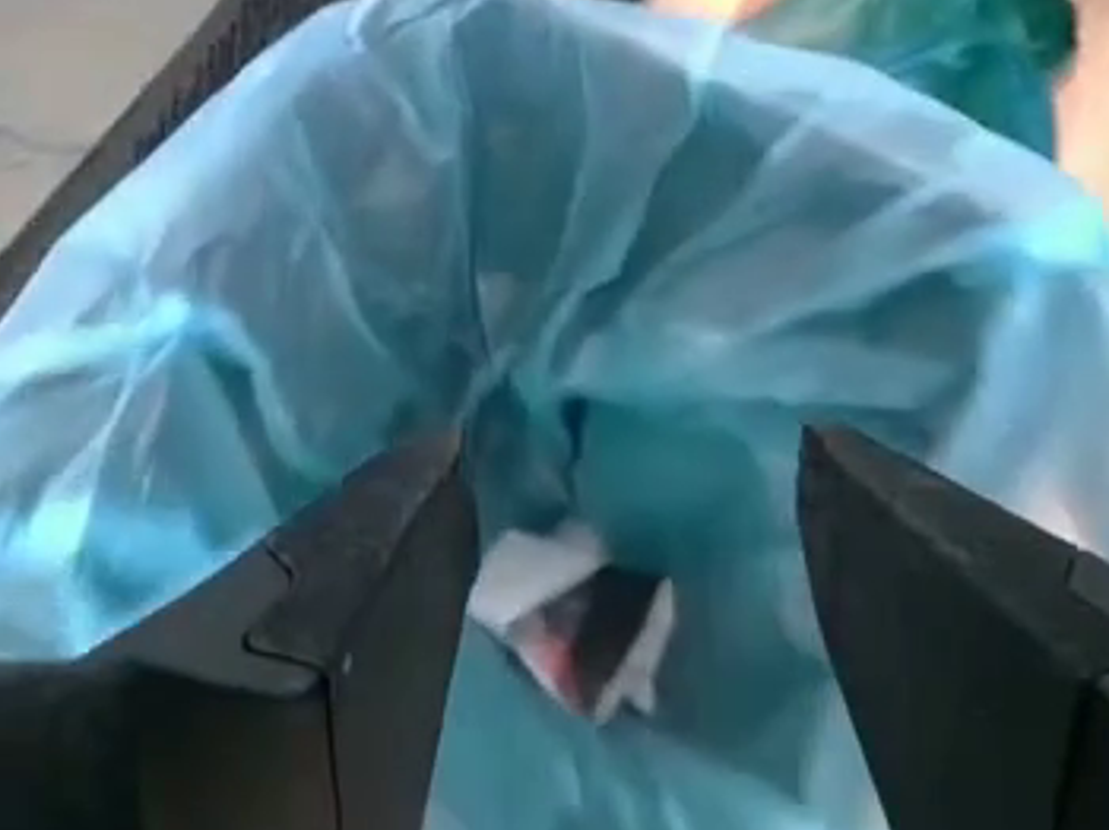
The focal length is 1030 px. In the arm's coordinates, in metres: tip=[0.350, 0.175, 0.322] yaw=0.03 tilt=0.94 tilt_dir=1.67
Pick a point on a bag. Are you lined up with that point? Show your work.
Bag: pixel (578, 191)
Where the gripper would land, going straight down: (665, 761)
Offset right in the picture ~ -0.014 m
Offset up in the picture ~ 0.127 m
Picture right, in the arm's axes = (cos(yaw), sin(yaw)) = (cos(0.03), sin(0.03)) = (1.000, 0.030)
Picture up, in the arm's axes = (-sin(yaw), cos(yaw)) = (-0.030, 1.000)
Move = offset right * picture right + offset up * picture up = -0.014 * (1.000, 0.030) + 0.127 * (-0.030, 1.000) = (-0.018, 0.127) m
New position = tip + move = (0.350, 0.175) + (-0.018, 0.127) = (0.332, 0.302) m
Length of the move = sqrt((-0.018)**2 + 0.127**2) = 0.128 m
Lined up (within 0.02 m)? 0.128 >= 0.02, so no
